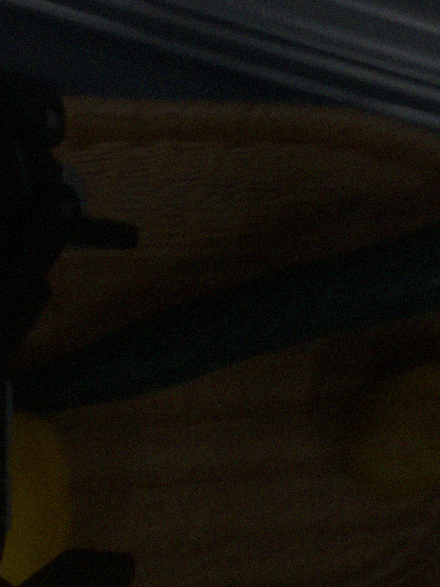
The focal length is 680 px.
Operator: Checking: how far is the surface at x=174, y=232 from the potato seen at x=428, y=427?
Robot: 152 millimetres
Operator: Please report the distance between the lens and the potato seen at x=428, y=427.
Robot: 295 millimetres
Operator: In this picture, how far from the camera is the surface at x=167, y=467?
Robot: 318 millimetres
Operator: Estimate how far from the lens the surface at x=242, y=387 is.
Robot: 332 millimetres
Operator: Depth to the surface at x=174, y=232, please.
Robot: 341 millimetres
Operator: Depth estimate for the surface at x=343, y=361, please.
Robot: 344 millimetres
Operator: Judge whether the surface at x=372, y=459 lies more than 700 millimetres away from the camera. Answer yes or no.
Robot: no
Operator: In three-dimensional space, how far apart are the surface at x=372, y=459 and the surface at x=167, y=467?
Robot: 94 millimetres
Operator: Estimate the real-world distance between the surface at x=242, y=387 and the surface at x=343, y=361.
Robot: 54 millimetres
